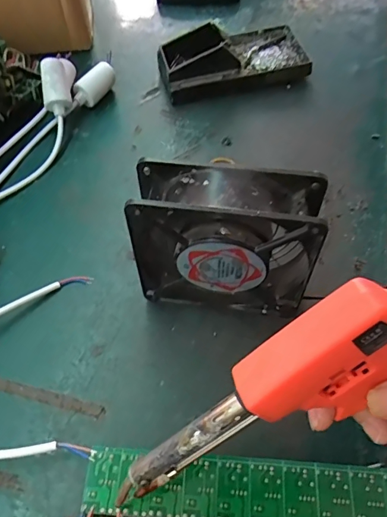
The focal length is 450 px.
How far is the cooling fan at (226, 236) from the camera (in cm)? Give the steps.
Edges: (127, 228), (328, 228)
Real size ≈ 14.2 cm
Apparent size = 328 − 127 = 201 px
Depth = focal length × real size / apparent size = 450 × 14.2 / 201 = 31.8 cm
